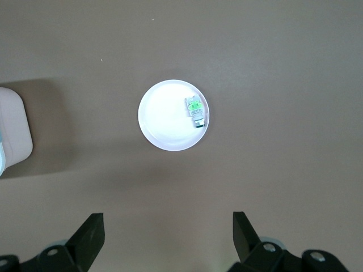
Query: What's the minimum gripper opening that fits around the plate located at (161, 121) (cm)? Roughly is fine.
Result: In reality, the plate located at (161, 121) is 19 centimeters wide.
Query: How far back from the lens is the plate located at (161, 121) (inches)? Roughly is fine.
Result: Measured from the camera, the plate located at (161, 121) is 23 inches away.
